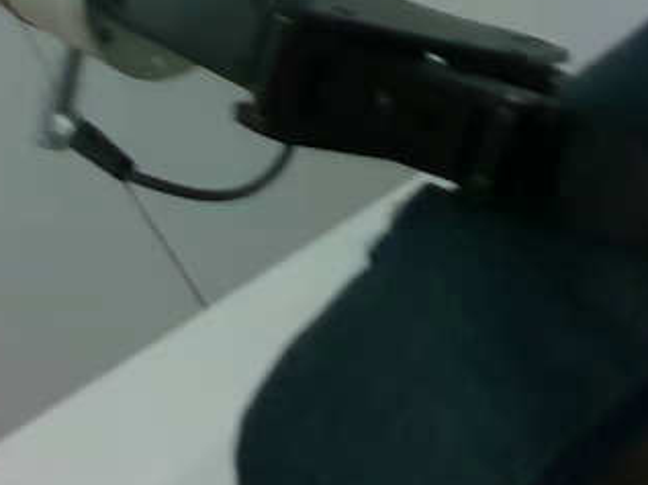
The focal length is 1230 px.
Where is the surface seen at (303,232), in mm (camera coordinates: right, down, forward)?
(-23, -12, 1416)

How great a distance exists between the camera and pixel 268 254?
55.79 inches

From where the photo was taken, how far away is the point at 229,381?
69.1cm

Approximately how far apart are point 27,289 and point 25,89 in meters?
0.231

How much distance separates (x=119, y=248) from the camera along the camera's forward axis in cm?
137.4

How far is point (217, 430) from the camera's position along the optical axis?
65.2 centimetres

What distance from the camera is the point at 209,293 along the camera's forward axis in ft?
4.651

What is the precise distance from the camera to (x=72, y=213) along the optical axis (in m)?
1.346

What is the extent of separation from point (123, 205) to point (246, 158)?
14.6 centimetres

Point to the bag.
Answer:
(458, 430)

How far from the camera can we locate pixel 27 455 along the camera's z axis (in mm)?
724

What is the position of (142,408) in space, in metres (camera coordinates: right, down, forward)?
(-0.104, 0.095, 0.710)

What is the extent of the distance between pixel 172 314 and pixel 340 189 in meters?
0.239

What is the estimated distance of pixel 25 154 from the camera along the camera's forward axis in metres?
1.309

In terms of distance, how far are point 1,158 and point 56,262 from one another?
0.445ft
